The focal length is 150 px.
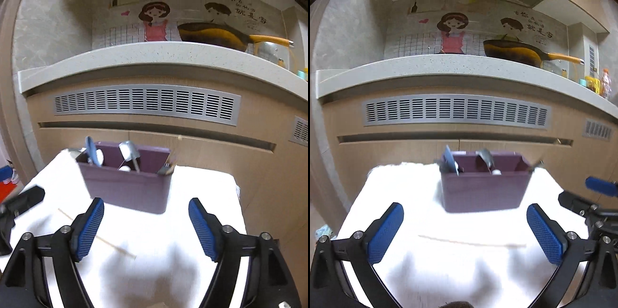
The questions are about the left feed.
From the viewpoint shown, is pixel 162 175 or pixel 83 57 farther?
pixel 83 57

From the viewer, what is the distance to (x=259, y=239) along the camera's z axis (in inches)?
2.47

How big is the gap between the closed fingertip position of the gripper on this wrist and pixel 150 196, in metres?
0.127

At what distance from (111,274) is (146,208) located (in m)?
0.145

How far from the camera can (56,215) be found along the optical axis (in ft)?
0.820

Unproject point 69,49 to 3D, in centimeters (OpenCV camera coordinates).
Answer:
(-48.5, -62.9, 58.9)

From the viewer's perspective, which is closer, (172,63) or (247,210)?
(172,63)

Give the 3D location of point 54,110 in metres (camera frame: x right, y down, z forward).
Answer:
(-0.364, -0.165, 0.430)

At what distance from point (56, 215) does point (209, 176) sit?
0.398m

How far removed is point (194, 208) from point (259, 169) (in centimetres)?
39.2

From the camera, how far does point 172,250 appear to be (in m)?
0.208

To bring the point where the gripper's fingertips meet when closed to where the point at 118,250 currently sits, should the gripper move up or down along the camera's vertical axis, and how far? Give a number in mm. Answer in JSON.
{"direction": "down", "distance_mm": 122}

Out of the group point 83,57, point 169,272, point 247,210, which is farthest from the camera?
point 247,210

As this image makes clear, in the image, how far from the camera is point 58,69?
321 millimetres

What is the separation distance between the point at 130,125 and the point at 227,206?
0.332 m

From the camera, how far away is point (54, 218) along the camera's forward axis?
0.793 feet

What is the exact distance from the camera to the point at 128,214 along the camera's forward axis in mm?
274

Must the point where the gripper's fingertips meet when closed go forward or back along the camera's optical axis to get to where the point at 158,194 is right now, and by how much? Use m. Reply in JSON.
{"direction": "forward", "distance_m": 0.118}

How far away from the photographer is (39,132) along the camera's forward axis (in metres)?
0.506

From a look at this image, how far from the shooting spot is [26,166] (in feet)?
1.577

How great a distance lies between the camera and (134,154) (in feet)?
0.947

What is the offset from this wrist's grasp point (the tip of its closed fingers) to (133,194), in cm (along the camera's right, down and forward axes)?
(-3.1, 3.1, 13.0)

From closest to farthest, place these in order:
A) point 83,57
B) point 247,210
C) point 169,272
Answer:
point 169,272
point 83,57
point 247,210

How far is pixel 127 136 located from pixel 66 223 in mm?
287

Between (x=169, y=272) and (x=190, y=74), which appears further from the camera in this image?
(x=190, y=74)

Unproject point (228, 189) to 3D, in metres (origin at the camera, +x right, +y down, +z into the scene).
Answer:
(0.194, 0.090, 0.333)

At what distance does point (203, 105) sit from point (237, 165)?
20.0 centimetres
